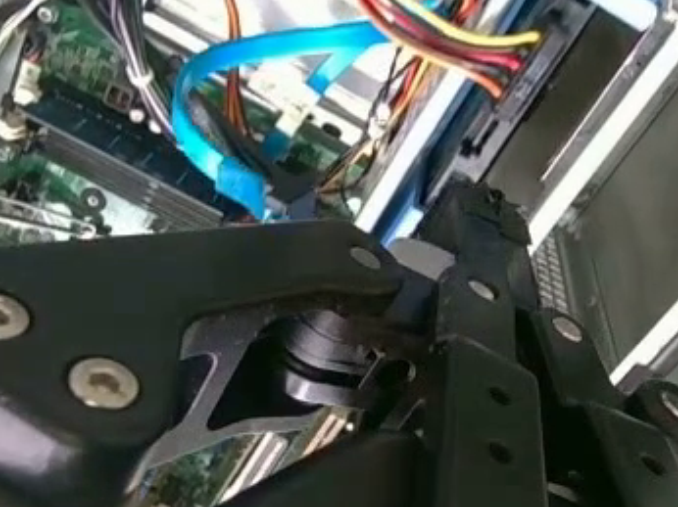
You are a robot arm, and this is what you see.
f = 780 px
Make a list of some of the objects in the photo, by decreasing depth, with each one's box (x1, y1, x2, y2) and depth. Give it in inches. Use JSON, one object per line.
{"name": "blue flat cable", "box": [306, 47, 366, 96], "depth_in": 11.2}
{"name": "blue flat cable", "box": [170, 22, 386, 219], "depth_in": 6.8}

